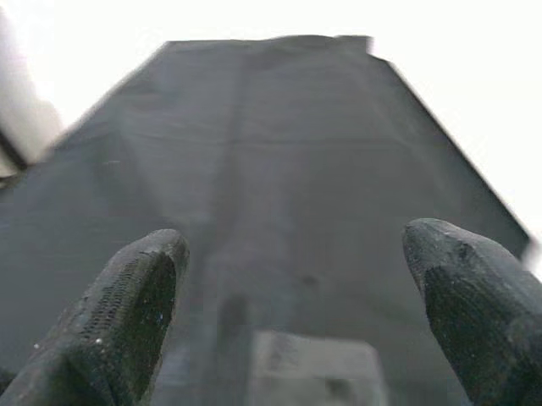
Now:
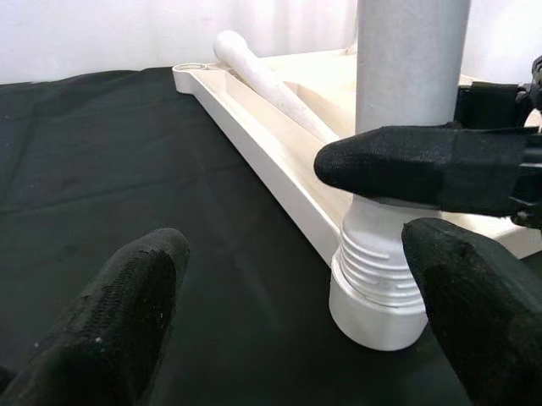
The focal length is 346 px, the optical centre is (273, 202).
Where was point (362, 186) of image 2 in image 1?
on the gripper
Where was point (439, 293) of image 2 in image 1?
on the gripper
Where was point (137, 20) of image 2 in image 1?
out of view
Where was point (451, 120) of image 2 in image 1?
out of view
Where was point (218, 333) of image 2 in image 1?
hidden
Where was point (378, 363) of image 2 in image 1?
out of view
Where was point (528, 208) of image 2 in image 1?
out of view
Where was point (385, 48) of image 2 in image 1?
out of view
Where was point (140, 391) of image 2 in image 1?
on the gripper
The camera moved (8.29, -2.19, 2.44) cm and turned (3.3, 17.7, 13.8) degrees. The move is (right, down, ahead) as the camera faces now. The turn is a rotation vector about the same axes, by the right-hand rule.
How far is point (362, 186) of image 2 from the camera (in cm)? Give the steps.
Match in image 1: it moves with the camera, so can't triangulate
Depth by eye ≈ 11.7 cm
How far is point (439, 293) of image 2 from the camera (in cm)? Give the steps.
Match in image 1: it moves with the camera, so can't triangulate
Depth by eye ≈ 7.9 cm
